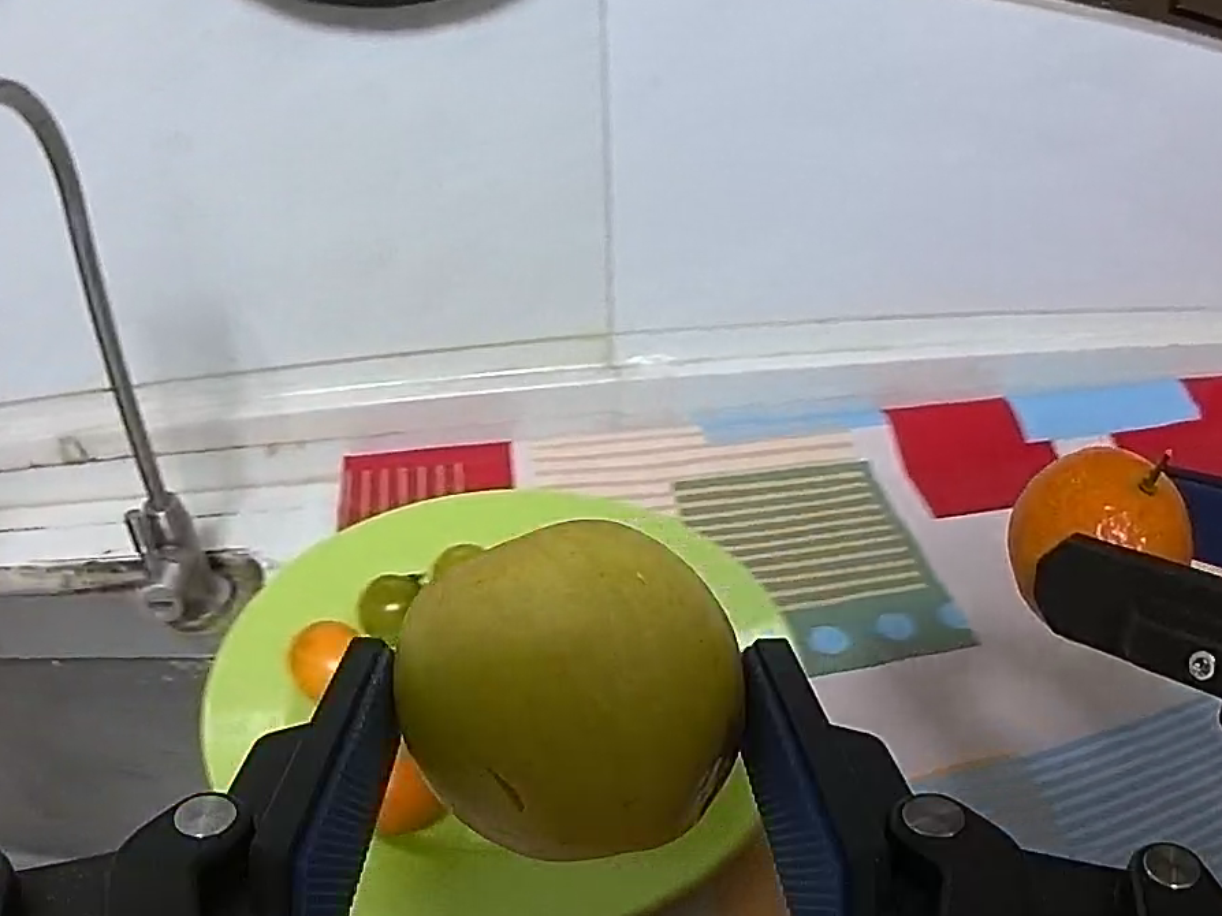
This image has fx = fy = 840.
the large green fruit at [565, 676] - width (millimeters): 47
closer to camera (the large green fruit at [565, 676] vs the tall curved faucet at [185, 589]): large green fruit
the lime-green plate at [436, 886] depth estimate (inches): 9.0
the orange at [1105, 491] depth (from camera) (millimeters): 134
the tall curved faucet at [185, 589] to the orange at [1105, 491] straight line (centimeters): 35.4
